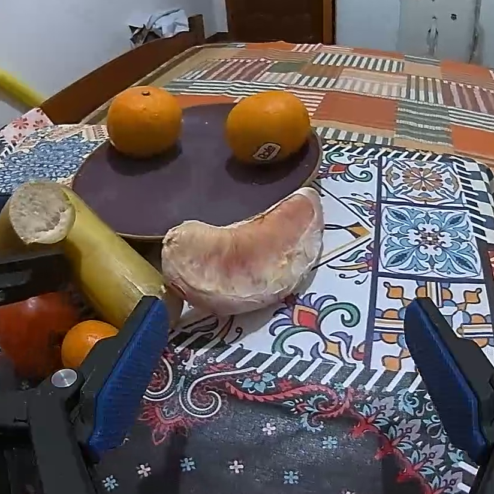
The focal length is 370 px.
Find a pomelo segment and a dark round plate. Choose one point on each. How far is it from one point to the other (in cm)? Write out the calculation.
Pomelo segment: pixel (247, 253), depth: about 18.2 cm
Dark round plate: pixel (199, 181), depth: about 27.4 cm
Offset in the image plane: about 6.2 cm
Depth offset = 27.4 - 18.2 = 9.2 cm
Distance = sqrt(offset in the image plane^2 + depth offset^2) = sqrt(6.2^2 + 9.2^2) = 11.1 cm
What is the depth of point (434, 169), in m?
0.29
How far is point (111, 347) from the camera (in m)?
0.09
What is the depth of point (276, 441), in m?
0.13
